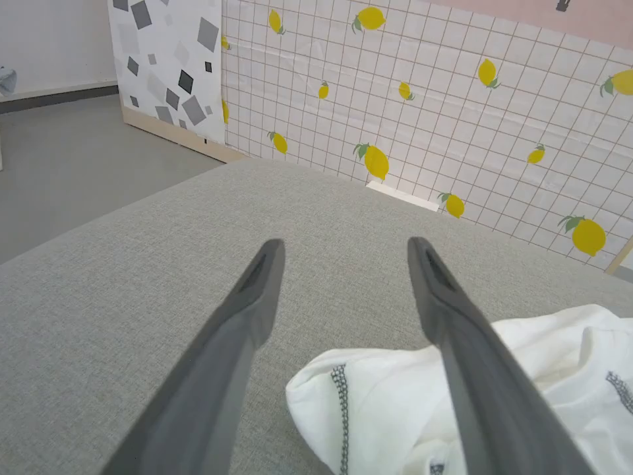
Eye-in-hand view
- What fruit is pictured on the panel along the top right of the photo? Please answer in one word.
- Lemon
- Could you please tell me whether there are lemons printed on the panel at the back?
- Yes, there are.
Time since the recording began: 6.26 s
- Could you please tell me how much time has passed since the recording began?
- 6.26 seconds have passed since the recording began.
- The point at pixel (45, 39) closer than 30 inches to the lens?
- no
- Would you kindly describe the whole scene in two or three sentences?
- A gripper's two grey fingers reach over a grey surface, with a crumpled white cloth with dark patterned strips at the lower right. Behind it stands a white panel with a grid and a yellow fruit print, next to another panel patterned with grey and black squares. A grey floor and a pale wall can be seen at the upper left.
